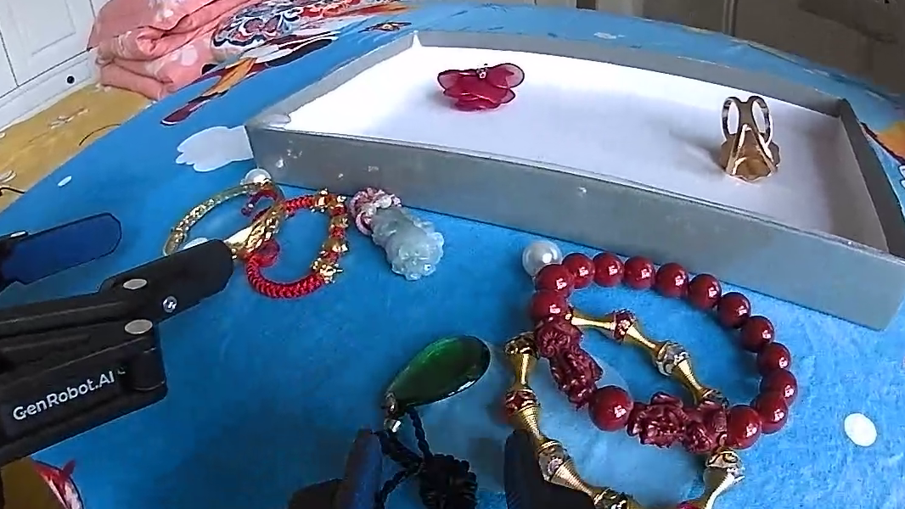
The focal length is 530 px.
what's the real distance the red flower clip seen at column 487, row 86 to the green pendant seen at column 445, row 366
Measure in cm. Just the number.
18.8
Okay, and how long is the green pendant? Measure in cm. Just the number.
3.5
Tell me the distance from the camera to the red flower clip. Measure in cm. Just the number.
27.1
